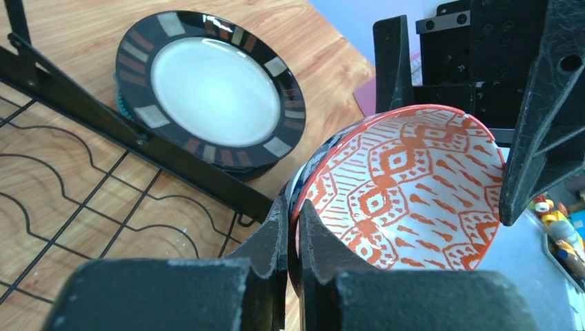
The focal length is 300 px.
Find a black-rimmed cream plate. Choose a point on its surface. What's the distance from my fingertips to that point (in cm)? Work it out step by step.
Where the fingertips would meet: at (295, 203), depth ≈ 14.9 cm
Black-rimmed cream plate: at (210, 89), depth ≈ 35.9 cm
Ahead = object depth - fingertip depth = 35.9 - 14.9 = 21.0 cm
Right of the fingertips ≈ -10.5 cm
Down from the fingertips ≈ -11.2 cm
Total distance = sqrt(ahead^2 + right^2 + down^2) = sqrt(21.0^2 + (-10.5)^2 + (-11.2)^2) = 26.0 cm
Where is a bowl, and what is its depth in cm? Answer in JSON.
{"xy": [399, 182], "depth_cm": 17.7}
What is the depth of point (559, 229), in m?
0.773
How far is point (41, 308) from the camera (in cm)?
22.9
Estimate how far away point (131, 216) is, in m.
0.290
